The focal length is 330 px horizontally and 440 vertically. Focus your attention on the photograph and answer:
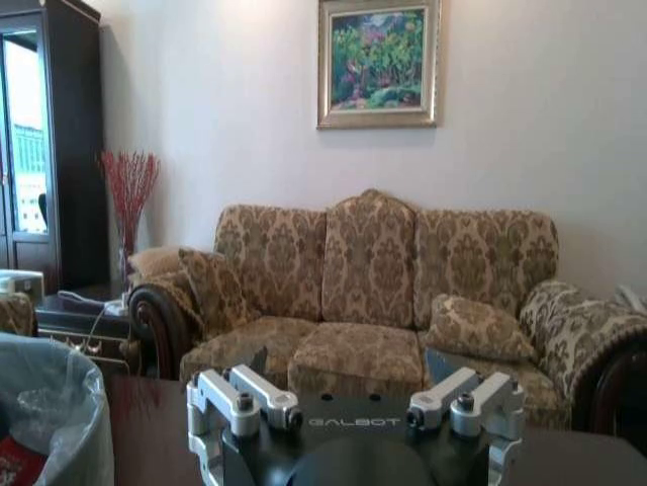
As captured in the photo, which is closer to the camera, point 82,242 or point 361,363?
point 361,363

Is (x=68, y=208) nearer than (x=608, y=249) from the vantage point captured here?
No

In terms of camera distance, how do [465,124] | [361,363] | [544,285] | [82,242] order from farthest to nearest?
[82,242], [465,124], [544,285], [361,363]

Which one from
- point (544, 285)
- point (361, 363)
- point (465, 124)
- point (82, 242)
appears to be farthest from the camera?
point (82, 242)

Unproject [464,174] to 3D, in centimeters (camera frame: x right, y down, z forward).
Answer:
(87.7, -35.1, 207.0)

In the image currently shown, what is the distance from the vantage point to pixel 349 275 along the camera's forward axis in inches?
75.71

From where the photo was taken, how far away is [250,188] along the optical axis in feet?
7.847

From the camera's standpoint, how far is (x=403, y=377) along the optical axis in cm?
129.2

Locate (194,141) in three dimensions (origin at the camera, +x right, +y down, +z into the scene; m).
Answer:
(-0.985, -0.607, 2.469)

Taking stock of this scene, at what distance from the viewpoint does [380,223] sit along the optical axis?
6.322ft

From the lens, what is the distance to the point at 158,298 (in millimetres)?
1572

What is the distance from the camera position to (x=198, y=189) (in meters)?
2.481

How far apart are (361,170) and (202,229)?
1.236m

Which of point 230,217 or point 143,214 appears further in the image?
point 143,214

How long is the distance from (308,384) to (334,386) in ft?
0.345

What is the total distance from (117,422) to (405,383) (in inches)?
37.71

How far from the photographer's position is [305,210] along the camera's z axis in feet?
6.870

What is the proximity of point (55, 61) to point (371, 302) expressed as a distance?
2.434 meters

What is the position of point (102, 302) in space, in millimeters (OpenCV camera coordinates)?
(-1303, 233, 1910)

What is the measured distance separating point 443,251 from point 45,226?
8.807 feet

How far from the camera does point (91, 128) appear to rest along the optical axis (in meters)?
2.498

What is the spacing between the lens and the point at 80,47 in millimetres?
2403

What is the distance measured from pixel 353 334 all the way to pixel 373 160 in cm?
95.8
